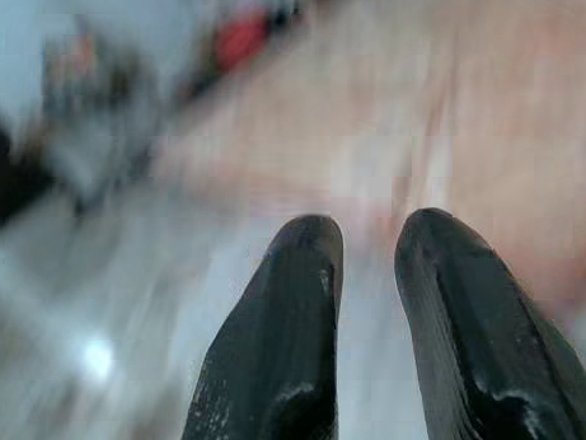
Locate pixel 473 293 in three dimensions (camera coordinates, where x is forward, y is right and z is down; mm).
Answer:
(67, 24, 10)

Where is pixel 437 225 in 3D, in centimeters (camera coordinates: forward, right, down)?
(8.7, 2.5, 0.1)

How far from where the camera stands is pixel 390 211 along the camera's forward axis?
0.383 meters

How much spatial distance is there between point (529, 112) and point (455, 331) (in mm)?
390

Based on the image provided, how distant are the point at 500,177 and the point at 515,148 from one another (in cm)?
3.5

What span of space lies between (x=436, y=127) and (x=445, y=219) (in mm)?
383

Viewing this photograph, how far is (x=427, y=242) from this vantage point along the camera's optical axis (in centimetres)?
8.3

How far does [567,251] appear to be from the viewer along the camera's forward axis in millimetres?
281

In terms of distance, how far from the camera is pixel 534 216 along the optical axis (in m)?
0.310

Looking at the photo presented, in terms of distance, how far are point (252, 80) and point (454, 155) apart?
0.514 m

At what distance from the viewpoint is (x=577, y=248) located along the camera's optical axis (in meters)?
0.280

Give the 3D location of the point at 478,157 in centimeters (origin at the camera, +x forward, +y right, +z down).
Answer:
(38.7, 14.5, -4.9)

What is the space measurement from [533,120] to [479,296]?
37.2cm

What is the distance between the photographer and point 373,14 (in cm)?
81.5

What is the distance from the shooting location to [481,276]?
0.070 meters

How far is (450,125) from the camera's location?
0.442 metres

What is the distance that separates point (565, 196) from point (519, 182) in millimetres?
36

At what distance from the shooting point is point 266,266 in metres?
0.078
